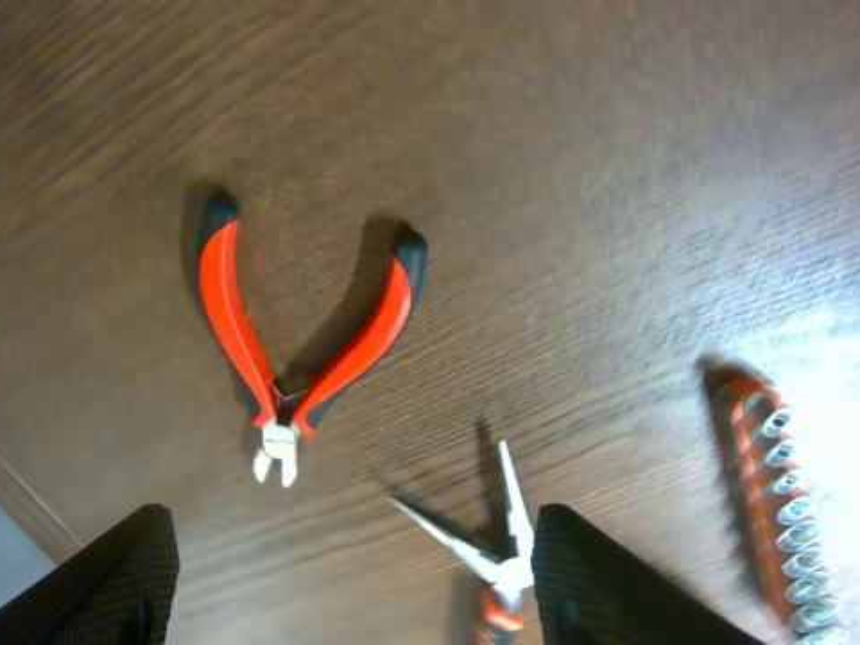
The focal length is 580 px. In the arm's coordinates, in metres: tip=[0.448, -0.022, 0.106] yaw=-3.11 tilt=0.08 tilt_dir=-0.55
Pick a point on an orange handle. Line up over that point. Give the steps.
Orange handle: pixel (373, 343)
Going straight down, the gripper lands at: (370, 297)
Error right in the picture ≈ 0.002 m
Error up in the picture ≈ -0.012 m
Picture right, in the arm's axes = (cos(yaw), sin(yaw)) = (cos(-3.11), sin(-3.11)) = (-1.000, -0.032)
Picture up, in the arm's axes = (-sin(yaw), cos(yaw)) = (0.032, -1.000)
Move = error right * picture right + error up * picture up = 0.002 * (-1.000, -0.032) + (-0.012) * (0.032, -1.000) = (-0.002, 0.012) m
Goal = tip + move = (0.448, -0.022) + (-0.002, 0.012) = (0.446, -0.010) m
Distance to move = sqrt((-0.002)^2 + 0.012^2) = 0.012 m
Already lined up (within 0.02 m)? 0.012 < 0.02, so yes
